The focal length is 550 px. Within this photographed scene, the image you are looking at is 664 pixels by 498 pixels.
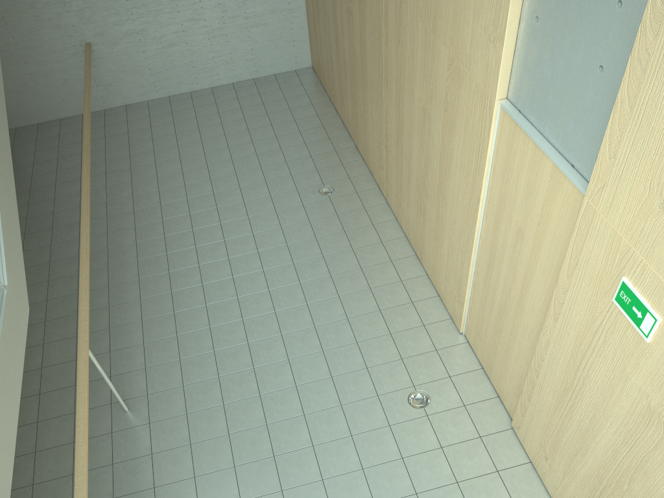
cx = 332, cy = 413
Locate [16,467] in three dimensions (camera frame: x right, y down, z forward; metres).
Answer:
(-2.61, 0.44, 4.56)

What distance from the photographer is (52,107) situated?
7968 millimetres

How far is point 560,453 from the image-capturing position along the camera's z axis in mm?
3681

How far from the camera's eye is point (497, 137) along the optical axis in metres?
3.49

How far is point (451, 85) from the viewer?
3.88m

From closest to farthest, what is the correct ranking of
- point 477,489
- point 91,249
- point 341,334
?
point 477,489 → point 341,334 → point 91,249

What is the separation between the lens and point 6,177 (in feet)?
12.3

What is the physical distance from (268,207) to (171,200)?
48.5 inches

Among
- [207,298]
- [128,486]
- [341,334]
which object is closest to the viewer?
[128,486]

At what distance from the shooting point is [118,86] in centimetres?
796

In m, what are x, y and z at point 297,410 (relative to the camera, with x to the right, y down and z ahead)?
(-0.29, -0.03, 4.66)

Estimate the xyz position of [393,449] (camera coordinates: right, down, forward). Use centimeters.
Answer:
(48, 28, 436)

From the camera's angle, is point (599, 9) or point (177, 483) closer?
point (599, 9)

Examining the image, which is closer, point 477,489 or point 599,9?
point 599,9

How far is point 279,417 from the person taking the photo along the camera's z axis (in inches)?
182

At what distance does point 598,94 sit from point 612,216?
569 mm

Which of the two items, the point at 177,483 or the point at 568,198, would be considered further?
the point at 177,483

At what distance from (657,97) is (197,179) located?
5794mm

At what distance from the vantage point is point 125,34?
750 centimetres

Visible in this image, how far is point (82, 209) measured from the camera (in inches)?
203

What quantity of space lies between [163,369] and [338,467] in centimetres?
195

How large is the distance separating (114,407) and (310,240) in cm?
272

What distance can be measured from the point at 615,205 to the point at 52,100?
8.33 metres
